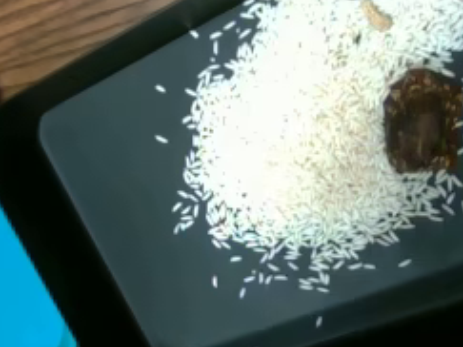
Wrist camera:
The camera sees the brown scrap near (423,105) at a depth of ten inches.
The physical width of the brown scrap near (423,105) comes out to one inch.
